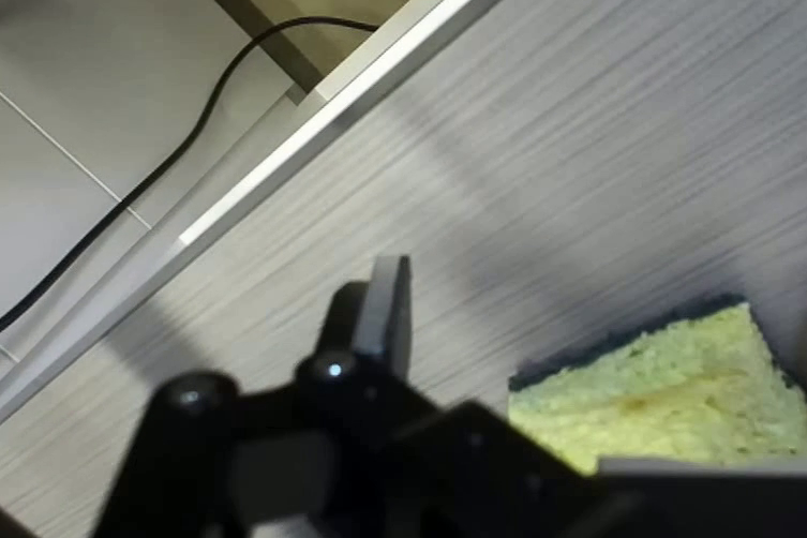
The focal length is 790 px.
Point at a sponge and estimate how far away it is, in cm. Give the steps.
Pixel: (678, 392)
Edges: (509, 404), (785, 376)
Span in pixels = √((785 - 509)² + (404 - 376)²) = 277 px
Real span ≈ 6.1 cm
Depth = focal length · real span / span in pixels = 790 · 6.1 / 277 = 17.4 cm
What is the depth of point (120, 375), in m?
0.23
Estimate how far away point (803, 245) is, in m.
0.17
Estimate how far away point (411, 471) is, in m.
0.09
